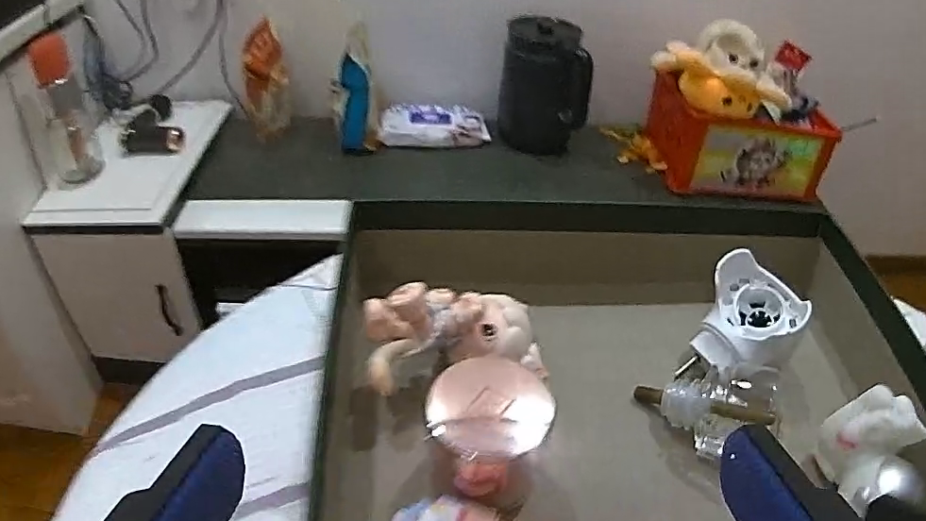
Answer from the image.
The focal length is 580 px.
Q1. Looking at the picture, is the copper-lidded jar down or up from the pink doll? Just say which.
A1. Down

Q2. Is the copper-lidded jar over 1 inch wide?
A2. Yes

